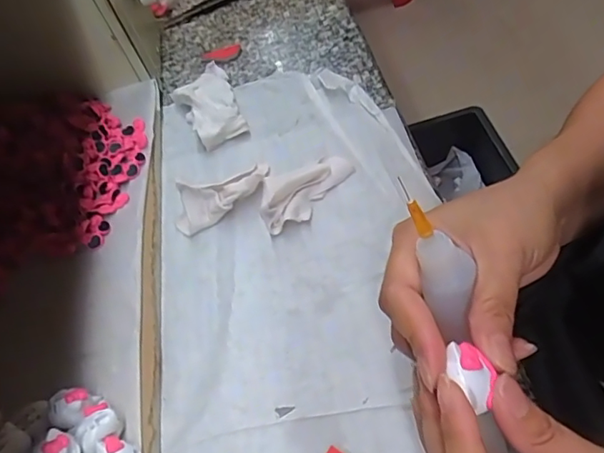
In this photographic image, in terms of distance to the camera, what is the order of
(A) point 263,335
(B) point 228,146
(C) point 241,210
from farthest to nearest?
1. (B) point 228,146
2. (C) point 241,210
3. (A) point 263,335

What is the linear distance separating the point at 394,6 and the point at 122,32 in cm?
195.5

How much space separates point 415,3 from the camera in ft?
7.031

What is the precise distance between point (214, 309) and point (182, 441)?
8.3 centimetres

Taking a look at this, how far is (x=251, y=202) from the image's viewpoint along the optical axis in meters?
0.388

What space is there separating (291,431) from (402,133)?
0.239 metres

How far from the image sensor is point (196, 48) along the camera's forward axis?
539 mm

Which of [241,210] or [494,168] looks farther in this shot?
[494,168]

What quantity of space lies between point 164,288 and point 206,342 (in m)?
0.056

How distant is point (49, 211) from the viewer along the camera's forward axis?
39.5 centimetres

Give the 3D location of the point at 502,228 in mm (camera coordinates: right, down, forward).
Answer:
(88, 1, 225)

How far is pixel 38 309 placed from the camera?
36.1 centimetres

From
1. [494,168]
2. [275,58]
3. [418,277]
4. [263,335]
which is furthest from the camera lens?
[494,168]

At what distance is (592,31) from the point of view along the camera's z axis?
1.652 meters

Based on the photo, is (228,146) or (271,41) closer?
(228,146)

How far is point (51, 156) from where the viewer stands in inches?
16.05

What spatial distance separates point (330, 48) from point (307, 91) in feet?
0.224

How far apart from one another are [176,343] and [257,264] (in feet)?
0.243

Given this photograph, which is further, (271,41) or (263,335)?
(271,41)

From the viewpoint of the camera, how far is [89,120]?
44.6 cm

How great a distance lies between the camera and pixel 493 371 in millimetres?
194

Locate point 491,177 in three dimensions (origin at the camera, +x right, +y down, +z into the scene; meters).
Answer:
(0.490, -0.127, 1.334)

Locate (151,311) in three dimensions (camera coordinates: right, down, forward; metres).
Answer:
(-0.097, 0.055, 0.340)
